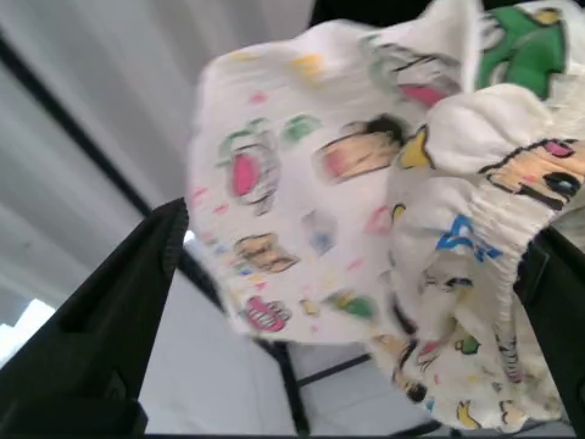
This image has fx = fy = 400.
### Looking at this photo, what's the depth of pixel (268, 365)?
Maybe 116.5 centimetres.

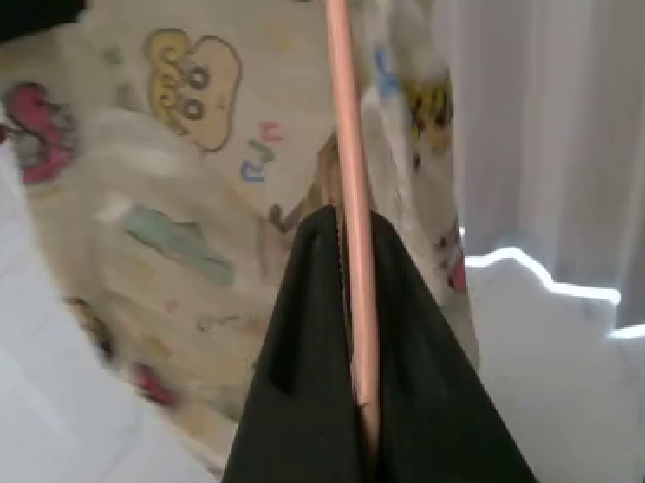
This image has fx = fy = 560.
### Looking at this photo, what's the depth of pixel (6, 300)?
Maybe 163.1 centimetres.

